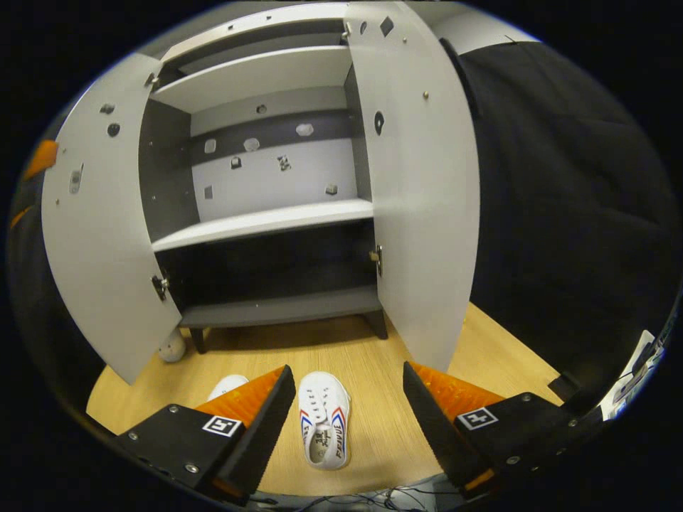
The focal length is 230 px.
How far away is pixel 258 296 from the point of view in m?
0.53

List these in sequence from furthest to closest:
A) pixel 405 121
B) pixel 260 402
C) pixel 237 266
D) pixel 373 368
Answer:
pixel 237 266 > pixel 373 368 > pixel 405 121 > pixel 260 402

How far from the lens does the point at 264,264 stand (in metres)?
0.68

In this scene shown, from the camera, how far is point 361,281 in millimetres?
562

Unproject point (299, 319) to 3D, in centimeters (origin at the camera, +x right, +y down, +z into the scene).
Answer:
(-8.6, 14.8, 44.4)

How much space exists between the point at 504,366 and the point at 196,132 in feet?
3.31

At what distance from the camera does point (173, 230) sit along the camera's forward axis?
46.2 cm

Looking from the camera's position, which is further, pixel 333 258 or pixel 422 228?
pixel 333 258

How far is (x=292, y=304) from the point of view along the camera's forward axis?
0.49 meters

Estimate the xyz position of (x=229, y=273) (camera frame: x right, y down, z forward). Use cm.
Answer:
(-36.5, 6.2, 67.5)

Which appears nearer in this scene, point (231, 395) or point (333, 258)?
point (231, 395)

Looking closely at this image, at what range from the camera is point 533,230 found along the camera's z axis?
0.61 meters

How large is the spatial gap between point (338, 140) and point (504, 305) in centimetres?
93.6

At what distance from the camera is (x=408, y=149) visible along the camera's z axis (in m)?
0.22

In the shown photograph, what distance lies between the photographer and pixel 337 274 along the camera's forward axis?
612 millimetres

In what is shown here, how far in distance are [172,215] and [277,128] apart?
1.215ft

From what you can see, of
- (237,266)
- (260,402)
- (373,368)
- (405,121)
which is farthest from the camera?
(237,266)

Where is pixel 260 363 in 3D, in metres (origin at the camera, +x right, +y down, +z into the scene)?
(-0.195, 0.288, 0.461)

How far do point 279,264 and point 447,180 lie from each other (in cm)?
59.8

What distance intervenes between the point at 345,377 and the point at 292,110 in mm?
735

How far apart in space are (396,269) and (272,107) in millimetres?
559

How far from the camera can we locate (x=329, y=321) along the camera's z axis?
61.3cm

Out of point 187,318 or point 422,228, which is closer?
point 422,228
